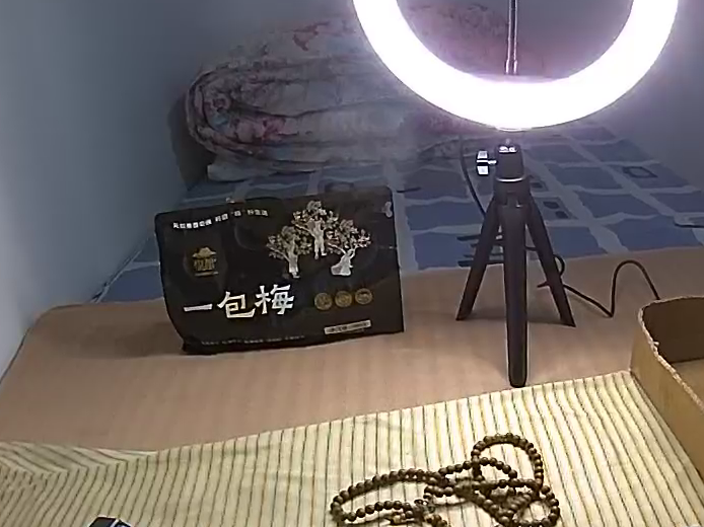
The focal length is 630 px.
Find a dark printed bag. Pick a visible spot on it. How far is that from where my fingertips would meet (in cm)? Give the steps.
Where the fingertips would meet: pixel (389, 514), depth ≈ 13.1 cm
Dark printed bag: pixel (264, 271), depth ≈ 59.6 cm
Ahead = object depth - fingertip depth = 59.6 - 13.1 = 46.5 cm
Right of the fingertips ≈ -12.2 cm
Down from the fingertips ≈ -11.3 cm
Total distance = √(ahead² + right² + down²) = √(46.5² + (-12.2)² + (-11.3)²) = 49.4 cm
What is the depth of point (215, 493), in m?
0.443
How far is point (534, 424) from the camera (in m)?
0.483
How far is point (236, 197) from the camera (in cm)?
116.5
